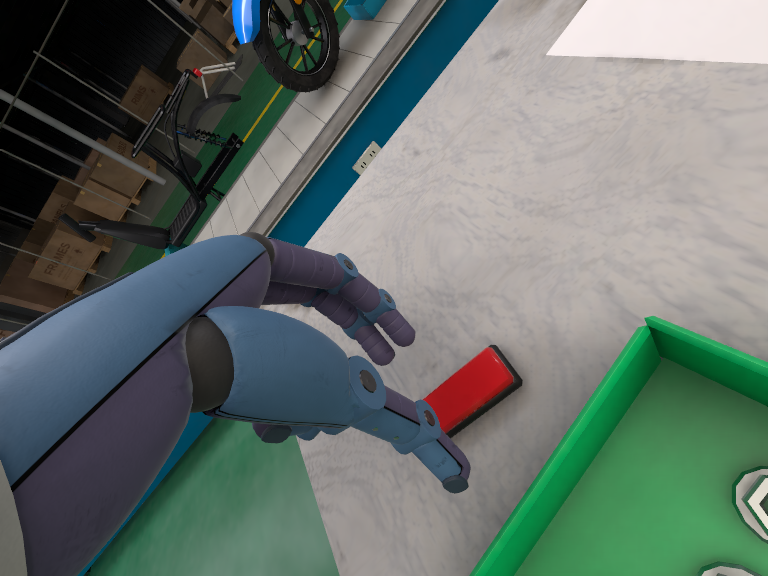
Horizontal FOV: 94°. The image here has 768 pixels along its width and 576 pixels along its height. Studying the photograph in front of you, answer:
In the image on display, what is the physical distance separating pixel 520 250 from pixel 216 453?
2.085 m

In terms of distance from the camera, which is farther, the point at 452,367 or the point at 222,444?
the point at 222,444

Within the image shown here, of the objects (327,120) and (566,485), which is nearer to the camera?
(566,485)

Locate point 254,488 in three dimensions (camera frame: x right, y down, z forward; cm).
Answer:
(-57.0, 88.3, 156.4)

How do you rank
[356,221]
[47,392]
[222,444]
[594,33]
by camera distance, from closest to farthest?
1. [47,392]
2. [594,33]
3. [356,221]
4. [222,444]

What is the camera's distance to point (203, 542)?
1.649 meters

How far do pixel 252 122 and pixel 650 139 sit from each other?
4.064 m

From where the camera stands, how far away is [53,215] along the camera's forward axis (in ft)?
28.950

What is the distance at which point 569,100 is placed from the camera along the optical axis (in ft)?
0.783

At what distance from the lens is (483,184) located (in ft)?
0.850

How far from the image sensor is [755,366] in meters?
0.103

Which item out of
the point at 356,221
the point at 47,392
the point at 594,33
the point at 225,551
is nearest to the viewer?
the point at 47,392

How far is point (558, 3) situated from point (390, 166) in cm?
18.0

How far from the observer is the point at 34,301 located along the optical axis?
242.42 inches

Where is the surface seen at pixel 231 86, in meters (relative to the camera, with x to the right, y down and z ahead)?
(-2.089, -2.761, 4.866)

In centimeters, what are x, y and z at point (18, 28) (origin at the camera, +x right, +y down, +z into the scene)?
(-833.8, -592.0, 810.2)

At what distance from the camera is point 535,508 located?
0.131m

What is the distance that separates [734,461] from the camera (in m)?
0.130

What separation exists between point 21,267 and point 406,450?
920.8 centimetres

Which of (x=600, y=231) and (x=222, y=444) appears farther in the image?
(x=222, y=444)

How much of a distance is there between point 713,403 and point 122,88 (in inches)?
837.81

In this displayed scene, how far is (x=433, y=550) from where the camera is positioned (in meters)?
0.188

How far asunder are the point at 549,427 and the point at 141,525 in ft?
8.970
